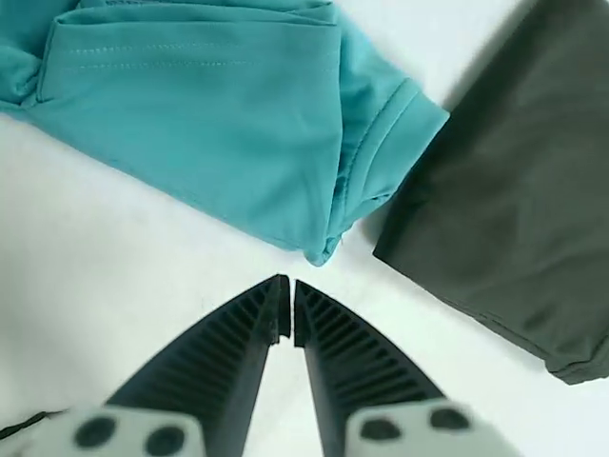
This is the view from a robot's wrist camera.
Q: In terms of depth, which comes first from the camera: the point at x=188, y=301 or the teal shirt at x=210, y=114?
A: teal shirt at x=210, y=114
Q: Find the depth of the point at x=349, y=426. [centimetres] Digits only.
A: 7.5
Q: Any idea how far the point at x=13, y=385 is from the point at x=103, y=137, in centimetres? Digits only.
A: 14.9
Q: Is the point at x=13, y=385 nearer to the point the photo was taken from than the point at x=103, y=137?
A: No.
